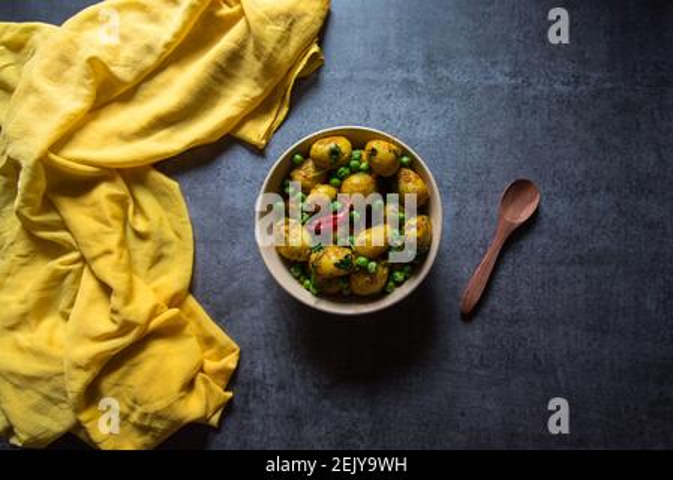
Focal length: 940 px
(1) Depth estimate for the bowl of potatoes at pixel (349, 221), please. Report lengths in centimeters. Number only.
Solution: 75.4
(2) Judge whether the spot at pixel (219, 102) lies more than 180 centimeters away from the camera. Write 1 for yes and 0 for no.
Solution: 0
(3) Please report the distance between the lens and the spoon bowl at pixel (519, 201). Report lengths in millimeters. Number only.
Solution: 833
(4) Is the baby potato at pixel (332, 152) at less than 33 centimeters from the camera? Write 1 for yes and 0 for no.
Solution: 0
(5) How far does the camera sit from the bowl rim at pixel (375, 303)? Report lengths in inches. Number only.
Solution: 29.9
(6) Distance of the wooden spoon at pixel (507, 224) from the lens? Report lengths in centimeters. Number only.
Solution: 82.5
